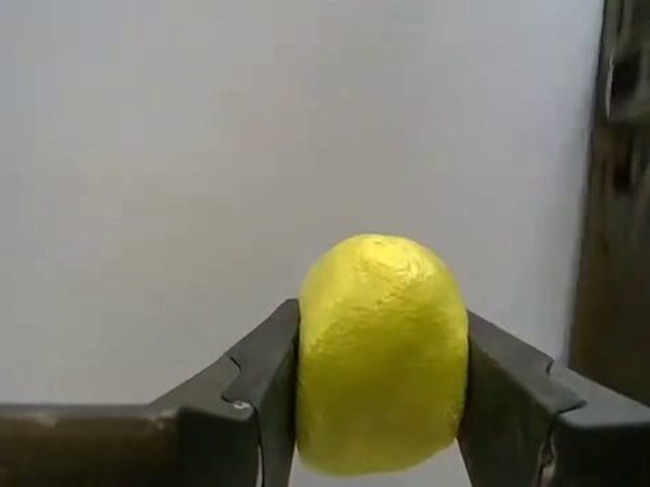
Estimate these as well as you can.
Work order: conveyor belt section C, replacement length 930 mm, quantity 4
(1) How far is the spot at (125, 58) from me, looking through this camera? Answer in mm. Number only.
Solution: 194
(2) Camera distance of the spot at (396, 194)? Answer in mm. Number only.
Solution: 228
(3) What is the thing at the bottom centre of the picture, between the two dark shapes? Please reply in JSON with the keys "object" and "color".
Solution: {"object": "rounded, lemon-like item", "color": "yellow"}
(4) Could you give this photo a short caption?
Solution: Close-up from a robot's wrist camera
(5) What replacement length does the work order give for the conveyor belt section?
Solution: The work order gives a replacement length of 930 mm.
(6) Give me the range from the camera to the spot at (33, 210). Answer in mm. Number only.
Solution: 179
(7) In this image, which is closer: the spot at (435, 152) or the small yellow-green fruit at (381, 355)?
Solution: small yellow-green fruit at (381, 355)
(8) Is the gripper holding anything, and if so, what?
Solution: Yes, it is holding a rounded yellow object between its two dark fingers.
